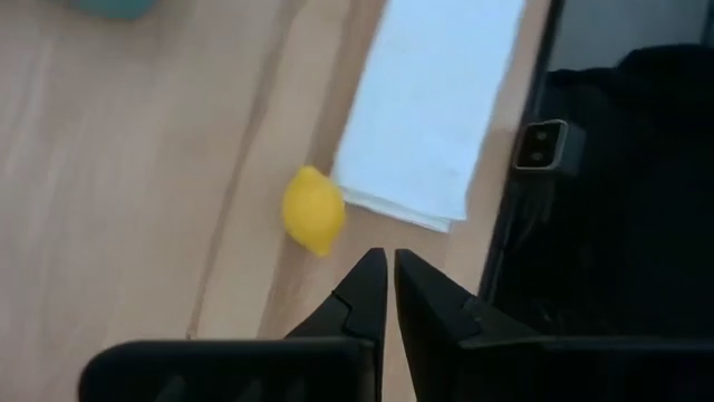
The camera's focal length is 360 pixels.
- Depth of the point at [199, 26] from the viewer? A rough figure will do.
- Looks like 9 inches.
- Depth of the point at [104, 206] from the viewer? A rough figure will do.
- Looks like 9 inches.
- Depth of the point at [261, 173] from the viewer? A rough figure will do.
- Looks like 10 inches.
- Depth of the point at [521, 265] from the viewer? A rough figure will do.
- Looks like 13 inches.
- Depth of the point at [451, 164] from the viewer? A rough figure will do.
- Looks like 12 inches.
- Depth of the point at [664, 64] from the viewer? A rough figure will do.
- Looks like 25 inches.
